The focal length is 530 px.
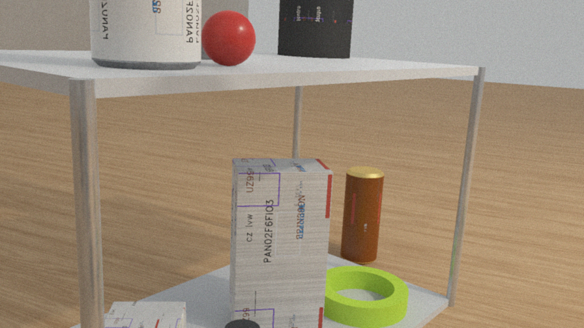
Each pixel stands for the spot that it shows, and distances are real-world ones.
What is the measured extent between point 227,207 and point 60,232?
288 mm

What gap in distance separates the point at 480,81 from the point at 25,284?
0.590 meters

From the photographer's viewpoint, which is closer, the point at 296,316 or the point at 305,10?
the point at 296,316

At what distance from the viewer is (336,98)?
2827 mm

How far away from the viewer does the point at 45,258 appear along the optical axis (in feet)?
2.396

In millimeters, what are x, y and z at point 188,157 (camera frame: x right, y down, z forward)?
(-261, -16, 1349)

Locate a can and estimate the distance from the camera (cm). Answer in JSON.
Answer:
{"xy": [362, 214], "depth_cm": 73.8}

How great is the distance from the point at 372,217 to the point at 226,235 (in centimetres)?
24.2

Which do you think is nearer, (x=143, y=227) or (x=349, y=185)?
(x=349, y=185)

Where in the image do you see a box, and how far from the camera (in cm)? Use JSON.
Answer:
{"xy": [279, 241], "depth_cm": 53.7}

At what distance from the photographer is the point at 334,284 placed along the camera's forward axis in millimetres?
649

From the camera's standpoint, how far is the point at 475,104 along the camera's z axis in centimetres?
59.4

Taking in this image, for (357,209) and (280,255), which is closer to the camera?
(280,255)

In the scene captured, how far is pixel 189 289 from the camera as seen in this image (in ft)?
2.115

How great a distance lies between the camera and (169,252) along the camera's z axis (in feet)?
2.531

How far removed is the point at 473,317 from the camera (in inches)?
24.72

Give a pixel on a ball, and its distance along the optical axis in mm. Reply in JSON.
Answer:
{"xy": [228, 38], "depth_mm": 357}

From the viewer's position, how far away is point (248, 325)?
1.688 feet

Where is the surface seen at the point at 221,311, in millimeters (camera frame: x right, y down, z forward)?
(-78, 165, 597)
